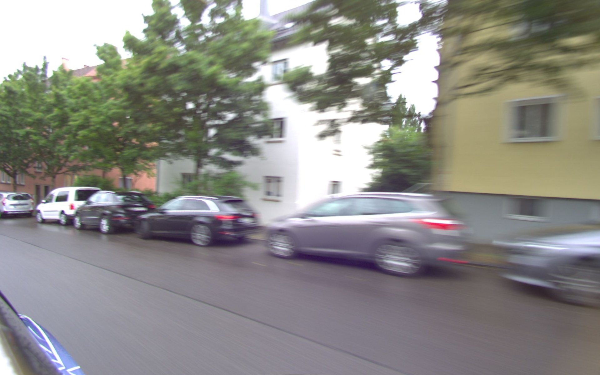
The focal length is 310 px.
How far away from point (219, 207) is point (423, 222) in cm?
552

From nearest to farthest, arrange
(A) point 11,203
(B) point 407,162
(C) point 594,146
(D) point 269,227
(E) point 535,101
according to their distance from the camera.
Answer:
(D) point 269,227, (C) point 594,146, (E) point 535,101, (B) point 407,162, (A) point 11,203

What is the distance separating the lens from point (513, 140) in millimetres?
9366

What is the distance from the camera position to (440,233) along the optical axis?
5.12 meters

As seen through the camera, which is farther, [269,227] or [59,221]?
[59,221]

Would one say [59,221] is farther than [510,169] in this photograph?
Yes

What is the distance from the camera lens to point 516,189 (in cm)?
918

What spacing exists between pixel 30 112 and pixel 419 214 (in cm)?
2436

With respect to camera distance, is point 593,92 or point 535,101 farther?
point 535,101

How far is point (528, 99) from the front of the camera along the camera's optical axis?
30.1 ft

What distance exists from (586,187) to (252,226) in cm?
900

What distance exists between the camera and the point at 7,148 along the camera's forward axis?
74.9 feet

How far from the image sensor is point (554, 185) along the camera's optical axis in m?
8.61

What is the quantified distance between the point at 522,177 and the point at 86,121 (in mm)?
17638

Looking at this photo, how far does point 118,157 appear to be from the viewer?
681 inches

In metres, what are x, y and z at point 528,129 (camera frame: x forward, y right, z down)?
(11.16, 8.36, -1.97)

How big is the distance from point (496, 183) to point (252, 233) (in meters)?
7.52

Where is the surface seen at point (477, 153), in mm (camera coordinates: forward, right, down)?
(9877, 5784, -1022)

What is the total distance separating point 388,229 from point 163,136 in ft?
41.3

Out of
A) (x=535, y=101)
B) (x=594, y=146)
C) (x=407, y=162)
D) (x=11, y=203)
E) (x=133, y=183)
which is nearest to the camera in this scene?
(x=594, y=146)

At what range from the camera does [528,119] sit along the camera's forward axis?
11.2 m

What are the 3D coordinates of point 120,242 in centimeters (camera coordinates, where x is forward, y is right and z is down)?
(1122, -630, 198)

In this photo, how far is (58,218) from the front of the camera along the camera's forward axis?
15.2 metres
